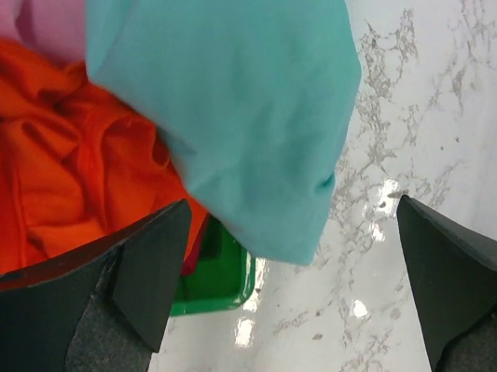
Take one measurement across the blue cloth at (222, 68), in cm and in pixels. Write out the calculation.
Real size ≈ 14.1 cm
Edges: (86, 32), (352, 103)
Size in the image = √((352 − 86)² + (103 − 32)²) = 275 px
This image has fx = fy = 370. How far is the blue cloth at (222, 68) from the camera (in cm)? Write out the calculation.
Depth = focal length × real size ÷ size in the image = 370 × 14.1 ÷ 275 = 19.0 cm
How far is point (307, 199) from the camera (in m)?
0.219
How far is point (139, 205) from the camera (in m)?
0.206
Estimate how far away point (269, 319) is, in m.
0.350
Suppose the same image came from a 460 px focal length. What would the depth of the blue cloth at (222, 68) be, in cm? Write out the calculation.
Depth = focal length × real size ÷ size in the image = 460 × 14.1 ÷ 275 = 23.6 cm
